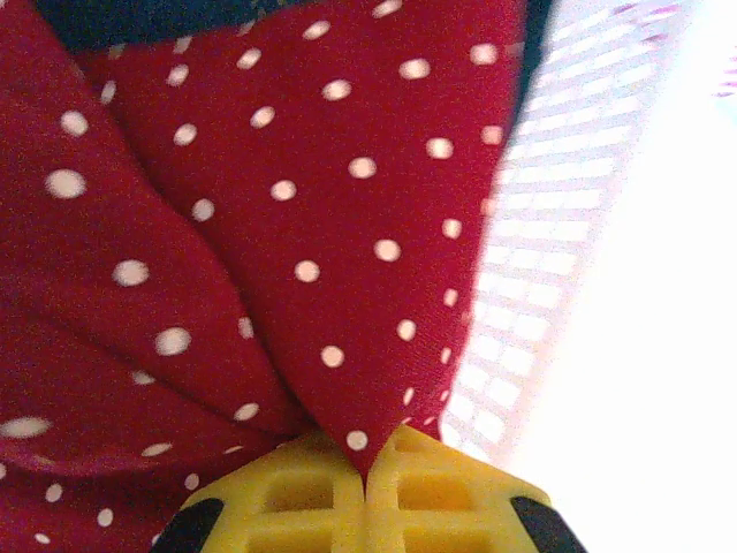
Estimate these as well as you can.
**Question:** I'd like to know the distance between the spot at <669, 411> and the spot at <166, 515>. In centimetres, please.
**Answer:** 27.9 cm

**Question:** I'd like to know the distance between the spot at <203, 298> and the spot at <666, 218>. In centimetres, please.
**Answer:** 27.2 cm

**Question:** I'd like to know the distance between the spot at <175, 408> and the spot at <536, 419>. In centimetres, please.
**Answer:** 9.1 cm

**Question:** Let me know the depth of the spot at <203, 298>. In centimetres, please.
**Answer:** 6.7 cm

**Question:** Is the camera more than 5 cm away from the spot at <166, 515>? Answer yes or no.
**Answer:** Yes

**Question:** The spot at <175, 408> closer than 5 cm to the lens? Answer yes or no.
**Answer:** No

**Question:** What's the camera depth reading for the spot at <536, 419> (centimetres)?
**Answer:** 11.9 cm

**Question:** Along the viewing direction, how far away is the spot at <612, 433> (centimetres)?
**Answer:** 25.1 cm

